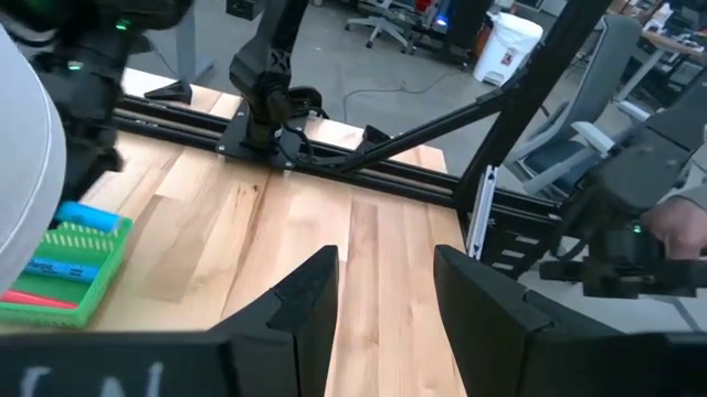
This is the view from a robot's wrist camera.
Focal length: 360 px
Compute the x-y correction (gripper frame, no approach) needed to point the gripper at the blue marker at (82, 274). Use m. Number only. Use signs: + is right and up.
-0.298, -0.142
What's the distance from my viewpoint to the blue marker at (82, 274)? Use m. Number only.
0.371
